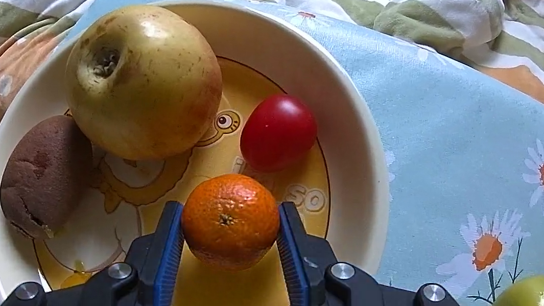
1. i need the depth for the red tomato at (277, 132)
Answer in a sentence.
In this image, the depth of the red tomato at (277, 132) is roughly 128 millimetres.
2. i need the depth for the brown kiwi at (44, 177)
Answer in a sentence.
In this image, the depth of the brown kiwi at (44, 177) is roughly 125 millimetres.
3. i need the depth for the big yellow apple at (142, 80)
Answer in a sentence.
In this image, the depth of the big yellow apple at (142, 80) is roughly 109 millimetres.
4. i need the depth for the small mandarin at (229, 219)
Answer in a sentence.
In this image, the depth of the small mandarin at (229, 219) is roughly 102 millimetres.
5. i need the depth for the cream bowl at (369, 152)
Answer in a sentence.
In this image, the depth of the cream bowl at (369, 152) is roughly 113 millimetres.
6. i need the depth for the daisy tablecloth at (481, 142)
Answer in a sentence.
In this image, the depth of the daisy tablecloth at (481, 142) is roughly 137 millimetres.
